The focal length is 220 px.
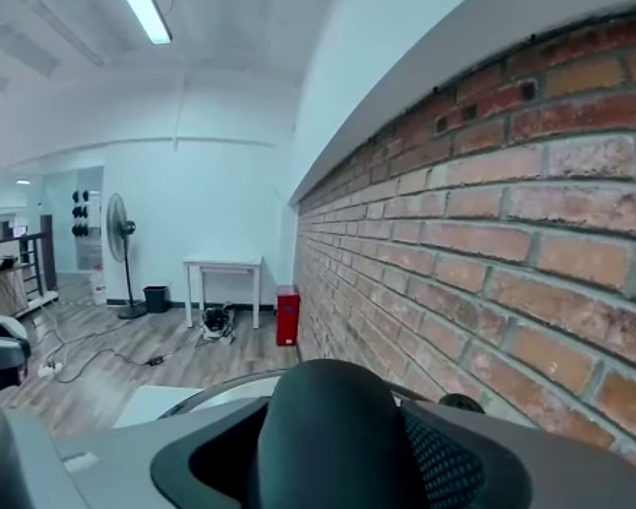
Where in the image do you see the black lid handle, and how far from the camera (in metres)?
[325,464], 0.049 metres

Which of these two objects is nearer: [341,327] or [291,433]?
[291,433]

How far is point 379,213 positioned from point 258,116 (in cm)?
265.0

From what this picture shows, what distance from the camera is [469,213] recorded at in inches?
12.28

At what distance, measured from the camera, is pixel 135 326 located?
1.98 m

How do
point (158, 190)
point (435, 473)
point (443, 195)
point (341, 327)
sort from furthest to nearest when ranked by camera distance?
point (158, 190)
point (341, 327)
point (443, 195)
point (435, 473)

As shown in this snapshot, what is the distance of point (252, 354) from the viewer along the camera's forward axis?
70.76 inches

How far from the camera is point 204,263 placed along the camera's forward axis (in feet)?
7.07

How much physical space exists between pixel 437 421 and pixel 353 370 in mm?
44

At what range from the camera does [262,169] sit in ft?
8.59

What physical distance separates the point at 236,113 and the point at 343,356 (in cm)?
295.5

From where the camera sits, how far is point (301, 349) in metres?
1.70

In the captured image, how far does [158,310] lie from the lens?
92.91 inches

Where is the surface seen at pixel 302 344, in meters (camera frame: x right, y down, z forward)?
(-0.132, 0.734, 1.673)

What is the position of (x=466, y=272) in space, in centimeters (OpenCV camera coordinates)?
(23.6, 2.1, 30.4)

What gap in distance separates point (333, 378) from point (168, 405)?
1.587 ft

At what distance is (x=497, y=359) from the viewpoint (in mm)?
215

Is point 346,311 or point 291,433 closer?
point 291,433
